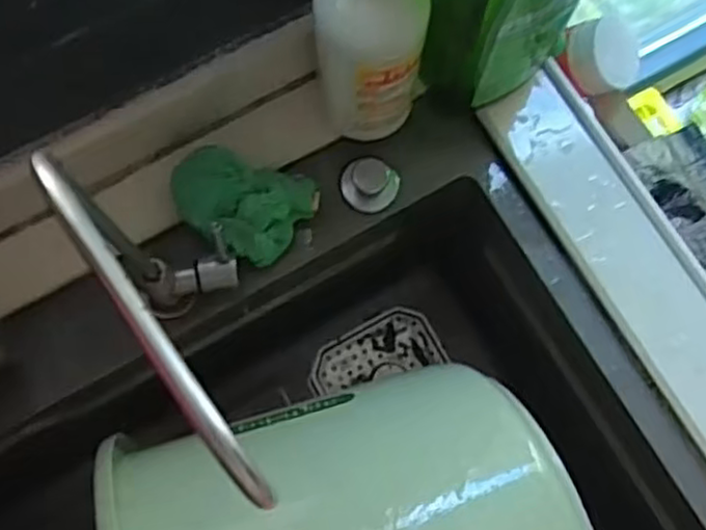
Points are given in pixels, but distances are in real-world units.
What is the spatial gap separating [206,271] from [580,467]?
35.8cm

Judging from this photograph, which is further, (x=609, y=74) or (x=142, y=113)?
(x=609, y=74)

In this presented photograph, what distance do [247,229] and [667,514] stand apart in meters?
0.369

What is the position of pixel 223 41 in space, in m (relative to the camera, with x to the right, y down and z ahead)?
(-0.086, -0.149, 0.497)

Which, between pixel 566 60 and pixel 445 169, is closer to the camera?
pixel 445 169

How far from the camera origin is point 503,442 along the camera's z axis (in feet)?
1.648

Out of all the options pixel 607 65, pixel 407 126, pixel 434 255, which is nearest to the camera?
pixel 407 126

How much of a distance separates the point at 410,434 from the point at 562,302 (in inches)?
5.79

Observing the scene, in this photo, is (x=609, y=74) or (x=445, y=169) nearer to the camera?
(x=445, y=169)

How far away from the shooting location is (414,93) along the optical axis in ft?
1.862

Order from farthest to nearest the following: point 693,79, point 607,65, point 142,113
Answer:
1. point 693,79
2. point 607,65
3. point 142,113

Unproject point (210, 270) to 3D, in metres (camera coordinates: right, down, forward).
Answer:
(-0.095, 0.004, 0.499)

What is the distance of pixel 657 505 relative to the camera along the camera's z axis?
21.79 inches

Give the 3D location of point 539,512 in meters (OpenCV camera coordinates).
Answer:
(0.121, 0.160, 0.484)

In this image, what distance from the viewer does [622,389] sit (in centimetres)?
53.0

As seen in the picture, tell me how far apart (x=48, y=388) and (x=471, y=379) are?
30.3cm

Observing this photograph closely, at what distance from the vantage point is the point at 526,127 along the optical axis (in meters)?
0.561

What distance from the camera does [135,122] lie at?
508 mm

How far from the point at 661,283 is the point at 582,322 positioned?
0.062 metres

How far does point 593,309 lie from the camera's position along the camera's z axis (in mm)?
541

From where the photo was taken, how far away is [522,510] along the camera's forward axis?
1.582ft

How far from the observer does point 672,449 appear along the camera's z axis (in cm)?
51.8

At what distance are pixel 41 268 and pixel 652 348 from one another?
44.0cm
